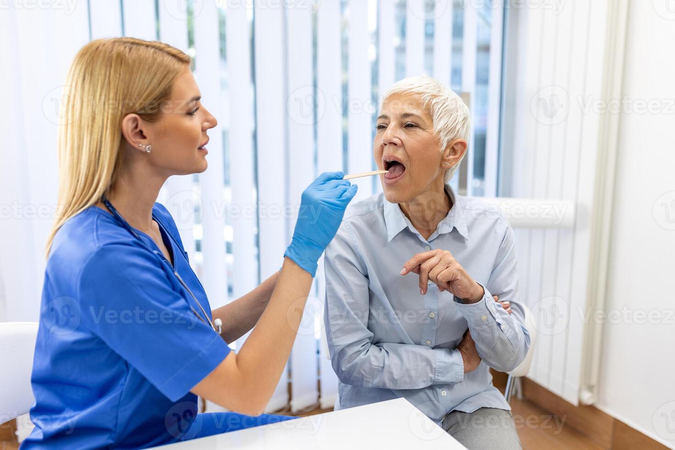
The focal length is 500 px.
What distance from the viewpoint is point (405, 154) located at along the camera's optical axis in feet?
4.36

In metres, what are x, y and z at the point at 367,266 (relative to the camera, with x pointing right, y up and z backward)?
(0.08, -0.11, -1.30)

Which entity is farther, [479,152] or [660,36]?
[479,152]

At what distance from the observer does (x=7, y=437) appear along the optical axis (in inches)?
76.7

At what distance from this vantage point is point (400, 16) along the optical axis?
2.15 metres

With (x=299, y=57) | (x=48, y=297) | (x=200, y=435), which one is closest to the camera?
(x=48, y=297)

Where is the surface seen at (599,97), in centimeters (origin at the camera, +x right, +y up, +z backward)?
(97, 47, -183)

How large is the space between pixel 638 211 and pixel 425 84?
1.03 metres

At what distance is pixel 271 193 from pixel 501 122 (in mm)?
1185

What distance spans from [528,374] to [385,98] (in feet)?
5.24

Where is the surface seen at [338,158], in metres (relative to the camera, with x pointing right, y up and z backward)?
(0.00, 0.29, -2.15)

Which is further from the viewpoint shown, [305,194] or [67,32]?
[67,32]

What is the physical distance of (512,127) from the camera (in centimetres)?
239

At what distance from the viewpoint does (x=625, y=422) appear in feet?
6.20

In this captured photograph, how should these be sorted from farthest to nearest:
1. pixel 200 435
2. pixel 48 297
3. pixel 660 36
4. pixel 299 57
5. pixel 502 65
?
pixel 502 65
pixel 299 57
pixel 660 36
pixel 200 435
pixel 48 297

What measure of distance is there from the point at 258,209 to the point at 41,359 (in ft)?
3.97

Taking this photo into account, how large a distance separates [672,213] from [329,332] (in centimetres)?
126

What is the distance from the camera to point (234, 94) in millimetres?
1980

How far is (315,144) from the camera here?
2137mm

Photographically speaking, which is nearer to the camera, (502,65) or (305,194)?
(305,194)

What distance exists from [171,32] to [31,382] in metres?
1.39

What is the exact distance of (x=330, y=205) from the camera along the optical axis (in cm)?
111

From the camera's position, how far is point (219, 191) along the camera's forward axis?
79.7 inches
